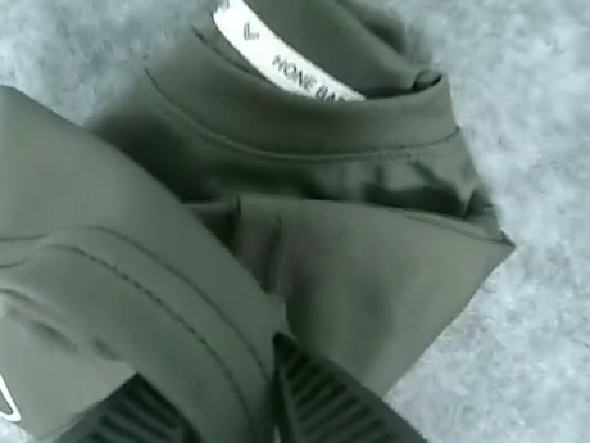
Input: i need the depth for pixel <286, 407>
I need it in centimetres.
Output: 10.4
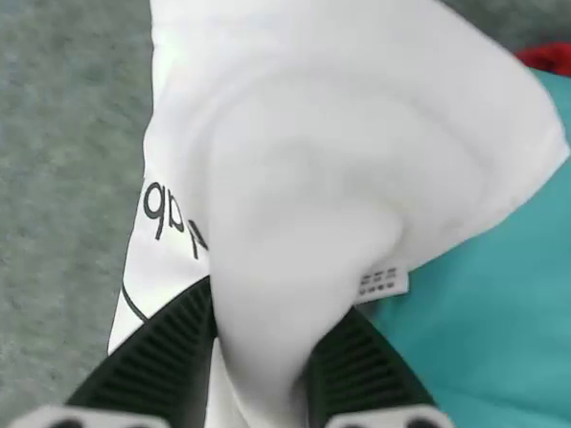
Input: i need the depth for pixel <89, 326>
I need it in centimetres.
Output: 26.6
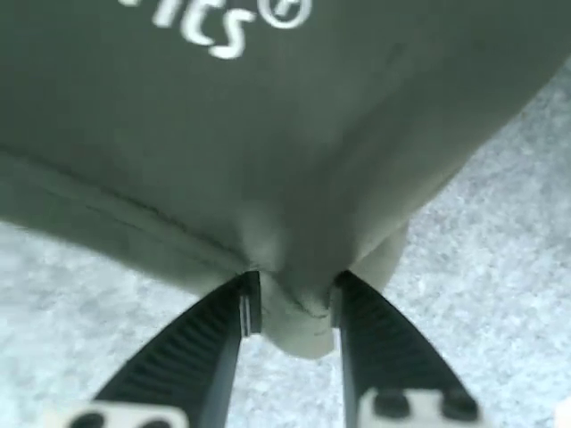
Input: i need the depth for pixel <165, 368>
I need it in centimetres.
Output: 9.0
